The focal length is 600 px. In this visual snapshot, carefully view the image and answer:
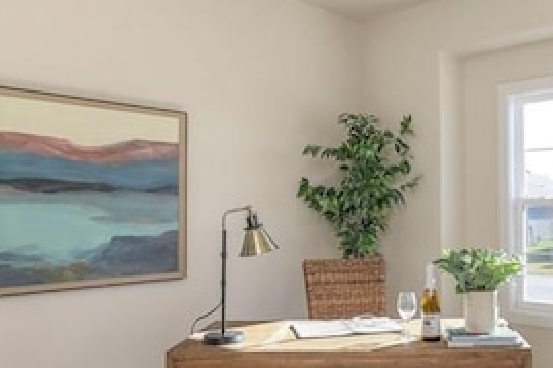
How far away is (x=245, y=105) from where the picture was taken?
4.25 metres

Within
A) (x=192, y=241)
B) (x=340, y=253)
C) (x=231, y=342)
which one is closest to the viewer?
(x=231, y=342)

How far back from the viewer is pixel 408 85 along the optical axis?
179 inches

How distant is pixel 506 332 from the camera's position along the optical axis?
2.42 metres

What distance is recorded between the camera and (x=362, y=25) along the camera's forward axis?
4.95m

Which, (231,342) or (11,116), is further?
(11,116)

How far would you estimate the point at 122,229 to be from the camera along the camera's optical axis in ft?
11.9

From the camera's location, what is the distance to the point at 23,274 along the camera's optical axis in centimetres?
331

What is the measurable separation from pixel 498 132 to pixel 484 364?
7.85ft

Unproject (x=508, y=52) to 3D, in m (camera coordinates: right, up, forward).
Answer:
(1.68, 0.96, 4.13)

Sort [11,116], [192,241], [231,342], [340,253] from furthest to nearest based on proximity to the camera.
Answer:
[340,253], [192,241], [11,116], [231,342]

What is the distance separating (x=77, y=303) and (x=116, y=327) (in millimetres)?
269

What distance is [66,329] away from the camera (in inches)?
136

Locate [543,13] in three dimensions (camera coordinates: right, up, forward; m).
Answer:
(1.71, 1.10, 3.64)

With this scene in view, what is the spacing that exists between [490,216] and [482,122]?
2.34ft

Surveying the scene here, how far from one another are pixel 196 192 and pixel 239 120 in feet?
1.95

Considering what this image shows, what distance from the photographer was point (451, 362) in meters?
2.25

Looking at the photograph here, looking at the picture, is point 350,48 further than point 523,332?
Yes

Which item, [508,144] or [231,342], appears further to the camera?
[508,144]

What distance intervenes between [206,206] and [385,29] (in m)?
2.02

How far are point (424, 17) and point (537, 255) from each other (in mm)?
1962

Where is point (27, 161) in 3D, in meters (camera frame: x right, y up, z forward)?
(-1.18, 0.10, 3.34)

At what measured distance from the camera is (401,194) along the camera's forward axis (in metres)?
4.53
